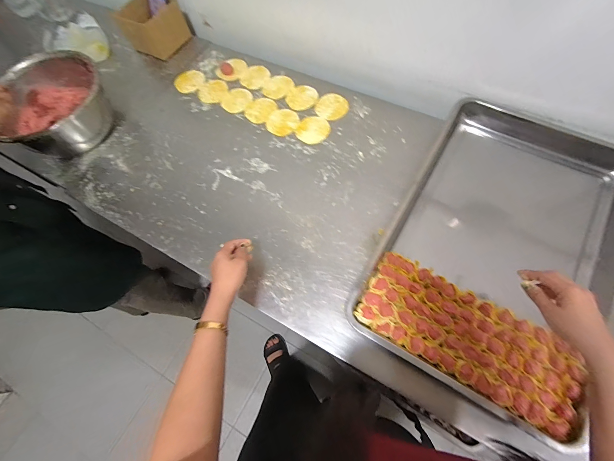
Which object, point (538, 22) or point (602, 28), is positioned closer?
point (602, 28)

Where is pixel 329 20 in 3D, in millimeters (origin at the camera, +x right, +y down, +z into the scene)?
(60, -545, 746)

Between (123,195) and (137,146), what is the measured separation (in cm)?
14.8

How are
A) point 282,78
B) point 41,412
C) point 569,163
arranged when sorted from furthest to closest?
point 41,412 > point 282,78 > point 569,163

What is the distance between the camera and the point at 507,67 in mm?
594

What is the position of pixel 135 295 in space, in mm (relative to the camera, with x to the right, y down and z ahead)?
(-550, 211, 908)

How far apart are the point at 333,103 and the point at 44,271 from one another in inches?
31.40

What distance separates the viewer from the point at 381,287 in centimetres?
50.6

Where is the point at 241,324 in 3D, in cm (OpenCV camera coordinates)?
(-28.6, 41.0, 122.0)

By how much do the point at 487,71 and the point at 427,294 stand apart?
0.511 meters

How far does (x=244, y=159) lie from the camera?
696 mm

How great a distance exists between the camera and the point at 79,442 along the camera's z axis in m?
1.245

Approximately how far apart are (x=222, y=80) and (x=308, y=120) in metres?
0.289

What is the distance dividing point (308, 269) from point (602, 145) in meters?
0.646

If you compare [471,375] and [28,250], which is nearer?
[471,375]

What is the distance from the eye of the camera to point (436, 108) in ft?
2.341

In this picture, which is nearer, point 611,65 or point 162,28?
point 611,65

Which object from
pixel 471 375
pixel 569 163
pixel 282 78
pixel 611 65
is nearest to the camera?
pixel 471 375

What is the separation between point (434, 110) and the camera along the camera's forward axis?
72.0 centimetres

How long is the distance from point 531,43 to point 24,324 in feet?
6.161

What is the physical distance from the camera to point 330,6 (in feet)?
2.371

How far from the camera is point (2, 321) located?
1.175 metres

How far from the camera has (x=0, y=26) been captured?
43.59 inches
